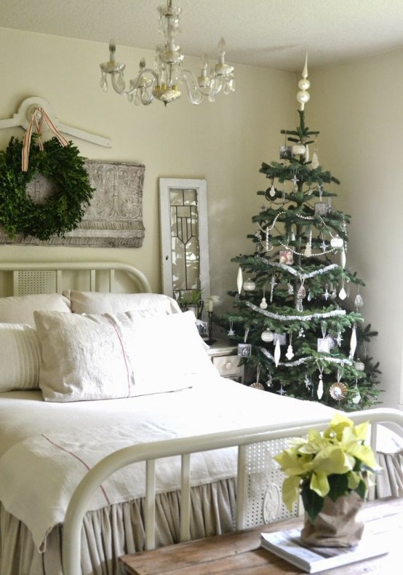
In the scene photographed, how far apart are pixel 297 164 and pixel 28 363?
1896 mm

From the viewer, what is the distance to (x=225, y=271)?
15.6ft

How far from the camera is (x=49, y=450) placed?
91.8 inches

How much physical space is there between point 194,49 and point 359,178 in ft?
4.18

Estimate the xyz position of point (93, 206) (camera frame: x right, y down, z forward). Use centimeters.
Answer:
(-62, -47, 418)

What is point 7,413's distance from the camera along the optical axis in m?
2.80

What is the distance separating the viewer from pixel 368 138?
4438 mm

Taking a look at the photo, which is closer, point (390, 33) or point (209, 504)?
point (209, 504)

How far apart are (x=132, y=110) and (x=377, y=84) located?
147 centimetres

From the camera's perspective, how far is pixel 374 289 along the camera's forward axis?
4.41 m

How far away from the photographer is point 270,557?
1967mm

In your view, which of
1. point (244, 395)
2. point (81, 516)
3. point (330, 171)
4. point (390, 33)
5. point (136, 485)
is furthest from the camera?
point (330, 171)

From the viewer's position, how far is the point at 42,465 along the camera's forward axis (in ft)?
7.34

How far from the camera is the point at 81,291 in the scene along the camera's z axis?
162 inches

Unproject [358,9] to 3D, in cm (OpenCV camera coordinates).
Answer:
(76, -135, 354)

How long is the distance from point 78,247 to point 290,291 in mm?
1243

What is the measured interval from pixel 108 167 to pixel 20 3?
3.42 ft

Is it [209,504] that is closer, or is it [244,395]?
[209,504]

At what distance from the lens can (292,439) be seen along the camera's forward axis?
2.04 meters

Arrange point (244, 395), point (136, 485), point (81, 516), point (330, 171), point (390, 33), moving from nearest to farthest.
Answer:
point (81, 516)
point (136, 485)
point (244, 395)
point (390, 33)
point (330, 171)

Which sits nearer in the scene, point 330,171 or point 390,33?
point 390,33

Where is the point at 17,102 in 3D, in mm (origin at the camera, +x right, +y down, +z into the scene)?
(-1003, -1003, 3961)

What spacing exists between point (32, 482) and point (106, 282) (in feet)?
7.12
